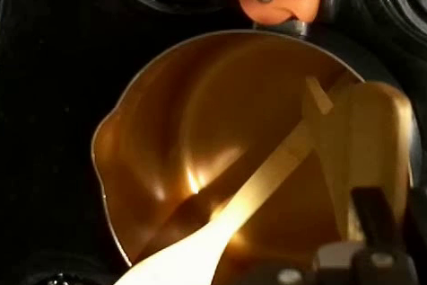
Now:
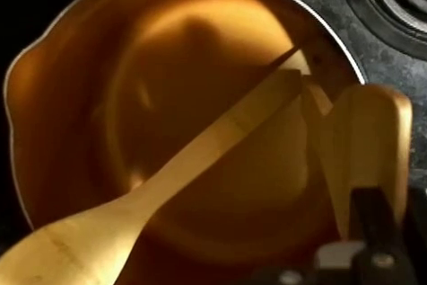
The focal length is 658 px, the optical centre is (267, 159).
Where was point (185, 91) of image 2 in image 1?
[246, 124]
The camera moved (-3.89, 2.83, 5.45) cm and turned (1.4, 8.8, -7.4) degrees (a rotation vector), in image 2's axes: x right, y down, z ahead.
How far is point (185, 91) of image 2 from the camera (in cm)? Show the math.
Match in image 1: (246, 124)
Lens distortion: small
Without the rotation = (246, 124) rotated by (-1.4, -8.8, 7.4) degrees = (148, 131)
Shift in y = 131 − 91 = 40 px
Pixels from centre = 131 − 159 = -28 px
Depth = (focal length × move down − pixels from centre × move ahead) / shift = (658 × 2.83 − (-28) × 5.45) / 40 = (1862.14 − (-152.6)) / 40 = 2014.74 / 40 = 50.4 cm
